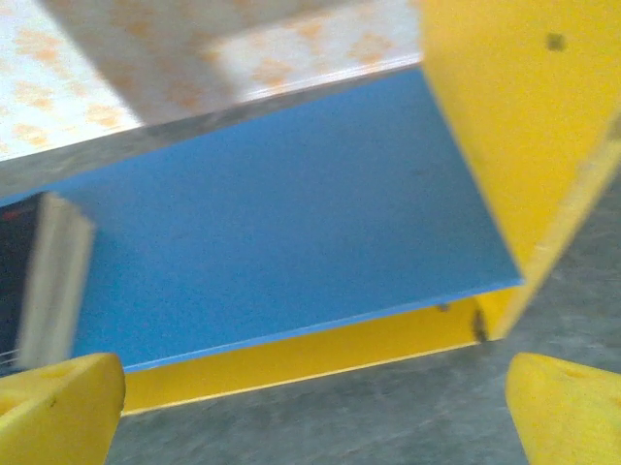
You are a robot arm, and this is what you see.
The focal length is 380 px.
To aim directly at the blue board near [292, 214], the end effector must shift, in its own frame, down.
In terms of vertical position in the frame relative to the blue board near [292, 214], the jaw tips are further down.
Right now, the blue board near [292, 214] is 19 centimeters from the gripper tips.
